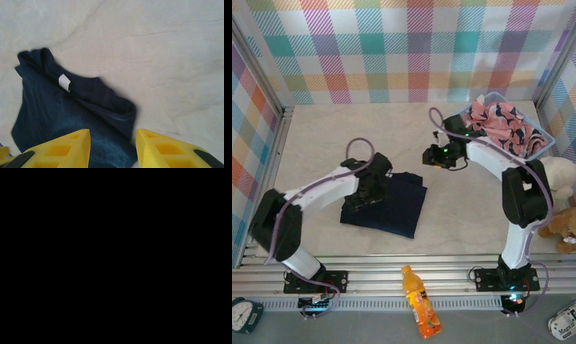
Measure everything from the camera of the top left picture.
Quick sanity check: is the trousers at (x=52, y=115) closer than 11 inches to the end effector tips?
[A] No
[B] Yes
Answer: [B]
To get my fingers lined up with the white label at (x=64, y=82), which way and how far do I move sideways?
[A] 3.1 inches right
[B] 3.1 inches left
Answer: [B]
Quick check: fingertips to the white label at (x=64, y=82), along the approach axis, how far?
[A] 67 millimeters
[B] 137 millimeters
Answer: [B]
